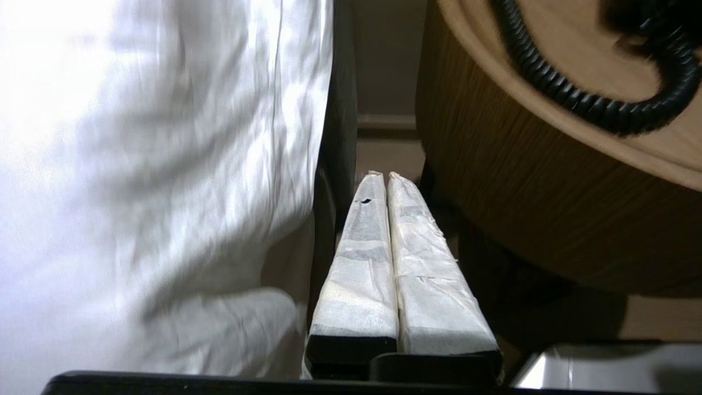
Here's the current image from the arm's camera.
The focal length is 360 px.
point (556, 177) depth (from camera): 23 cm.
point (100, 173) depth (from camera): 15 cm.
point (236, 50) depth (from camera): 20 cm.
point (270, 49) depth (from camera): 21 cm.
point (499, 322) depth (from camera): 75 cm.
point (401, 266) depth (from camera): 9 cm.
